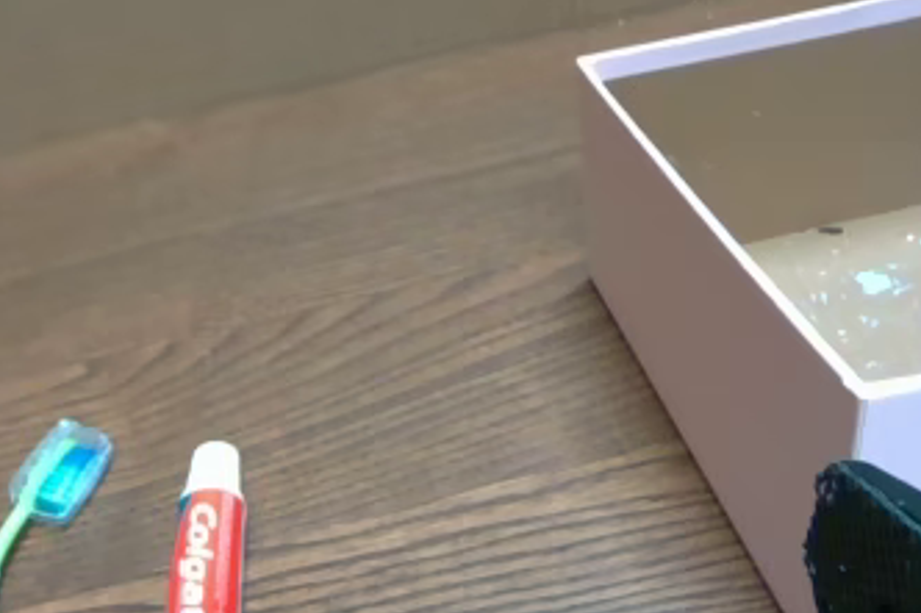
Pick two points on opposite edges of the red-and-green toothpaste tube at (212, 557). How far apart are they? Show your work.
Physical size ≈ 2.1 cm
Opposite edges: (173, 554), (242, 560)
Size in pixels = √((242 - 173)² + (560 - 554)²) = 69 px
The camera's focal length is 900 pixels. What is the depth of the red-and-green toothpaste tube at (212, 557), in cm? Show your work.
Distance = focal length × physical size / size in pixels = 900 × 2.1 / 69 = 27.4 cm
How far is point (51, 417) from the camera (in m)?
0.370
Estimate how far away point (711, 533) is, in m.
0.274
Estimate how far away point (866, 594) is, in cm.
8.4
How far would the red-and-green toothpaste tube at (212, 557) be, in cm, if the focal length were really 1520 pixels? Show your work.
Distance = focal length × physical size / size in pixels = 1520 × 2.1 / 69 = 46.3 cm
